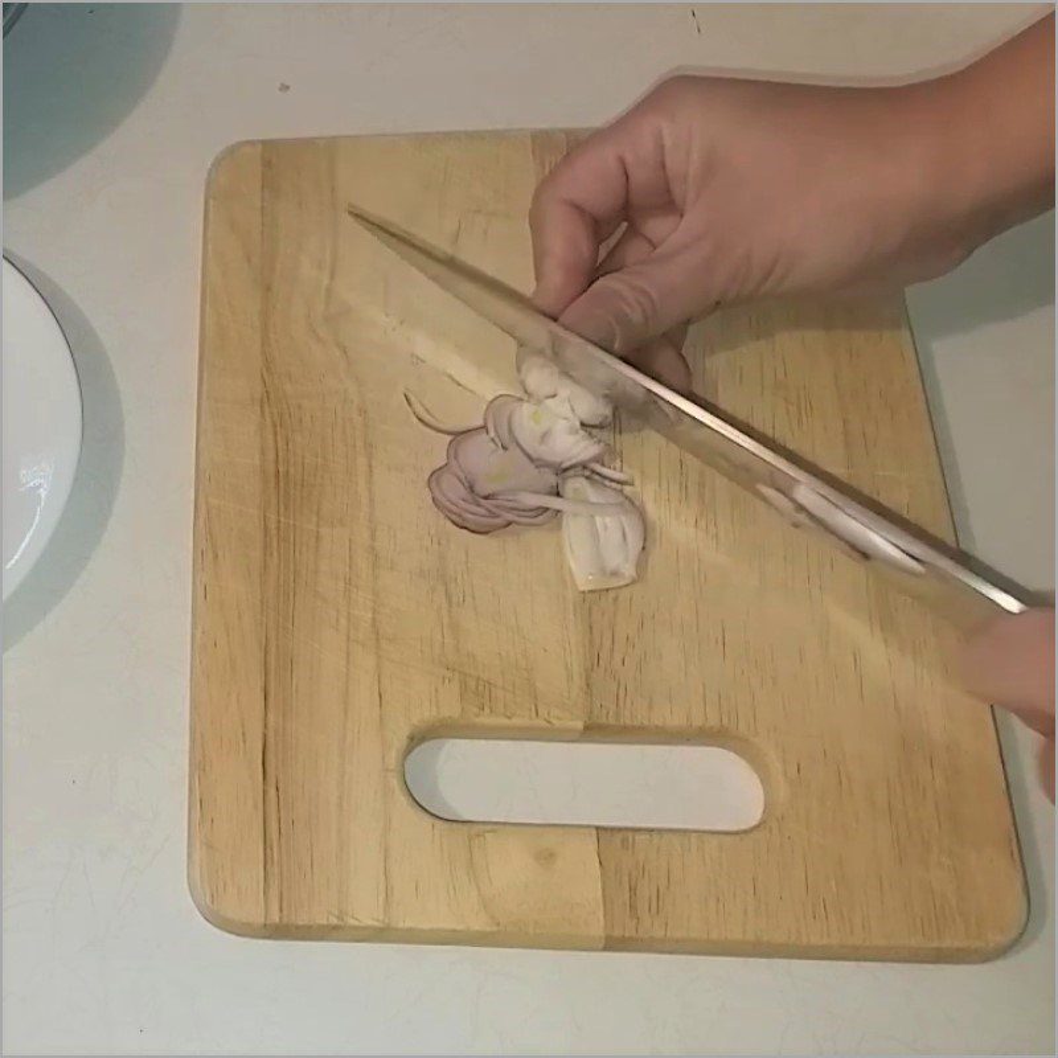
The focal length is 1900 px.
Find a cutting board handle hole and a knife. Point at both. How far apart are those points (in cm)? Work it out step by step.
Cutting board handle hole: pixel (585, 784), depth ~ 48.2 cm
Knife: pixel (729, 448), depth ~ 48.0 cm
Gap across the image ~ 9.2 cm
Depth gap = 48.2 - 48.0 = 0.2 cm
Total distance = sqrt(gap across the image**2 + depth gap**2) = sqrt(9.2**2 + 0.2**2) = 9.2 cm
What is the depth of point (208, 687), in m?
0.47
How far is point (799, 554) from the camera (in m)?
0.50
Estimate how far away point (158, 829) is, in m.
0.47
